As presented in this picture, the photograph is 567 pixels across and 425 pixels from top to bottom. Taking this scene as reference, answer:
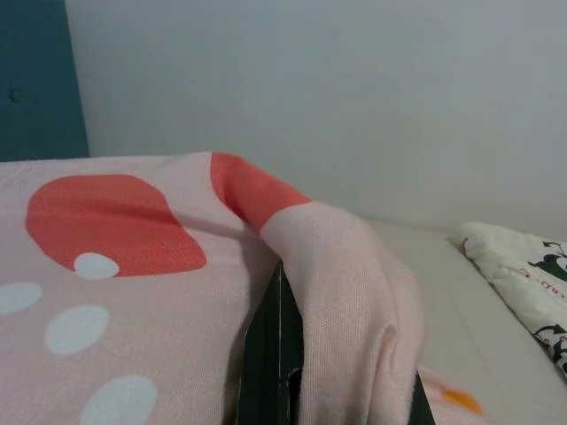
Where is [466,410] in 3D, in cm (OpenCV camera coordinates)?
(5.3, 5.7, 10.4)

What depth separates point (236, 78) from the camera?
2.671ft

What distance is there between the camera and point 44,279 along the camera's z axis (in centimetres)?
8.9

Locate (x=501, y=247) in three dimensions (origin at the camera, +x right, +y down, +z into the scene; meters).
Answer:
(0.496, 0.084, 0.817)

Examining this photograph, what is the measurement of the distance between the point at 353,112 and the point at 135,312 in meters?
0.836

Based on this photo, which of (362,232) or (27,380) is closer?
(27,380)

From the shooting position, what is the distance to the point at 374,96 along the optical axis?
84.0 cm

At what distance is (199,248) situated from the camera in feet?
0.358

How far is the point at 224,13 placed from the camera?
0.772m

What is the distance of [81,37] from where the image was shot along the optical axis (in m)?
0.785

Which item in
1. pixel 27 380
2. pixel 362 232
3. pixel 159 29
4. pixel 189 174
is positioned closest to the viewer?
pixel 27 380

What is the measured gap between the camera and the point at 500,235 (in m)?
0.852

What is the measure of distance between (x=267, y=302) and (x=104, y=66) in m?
0.892

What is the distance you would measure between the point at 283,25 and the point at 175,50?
24.3cm

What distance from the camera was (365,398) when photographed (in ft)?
0.203

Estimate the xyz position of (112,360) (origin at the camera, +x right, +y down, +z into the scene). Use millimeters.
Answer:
(-35, 31, 74)

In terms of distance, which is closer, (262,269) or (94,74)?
(262,269)

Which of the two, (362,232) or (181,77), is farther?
(181,77)

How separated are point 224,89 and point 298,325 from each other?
81.8cm

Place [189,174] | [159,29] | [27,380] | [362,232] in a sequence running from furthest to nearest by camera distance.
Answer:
[159,29] > [189,174] > [362,232] > [27,380]

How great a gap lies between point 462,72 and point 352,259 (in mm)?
906

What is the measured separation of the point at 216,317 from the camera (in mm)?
88

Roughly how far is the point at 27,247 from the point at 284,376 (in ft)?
0.263
